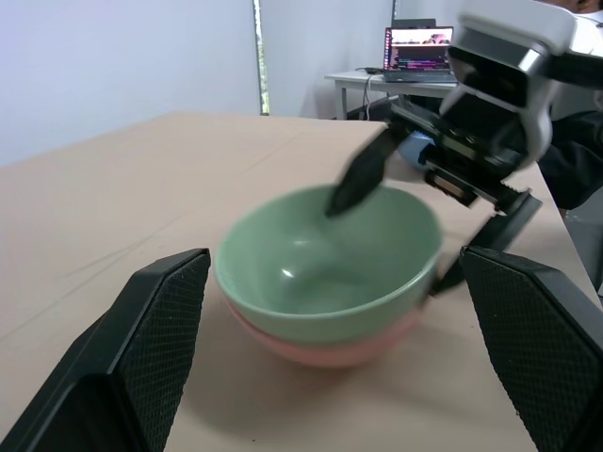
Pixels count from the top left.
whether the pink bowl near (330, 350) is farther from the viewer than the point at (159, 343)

Yes

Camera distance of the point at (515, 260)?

0.084 m

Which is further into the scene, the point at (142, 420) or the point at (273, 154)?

The point at (273, 154)

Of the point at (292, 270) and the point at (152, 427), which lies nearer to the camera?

The point at (152, 427)

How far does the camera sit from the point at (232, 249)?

0.243 m

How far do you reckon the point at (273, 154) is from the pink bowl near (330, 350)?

0.467 m

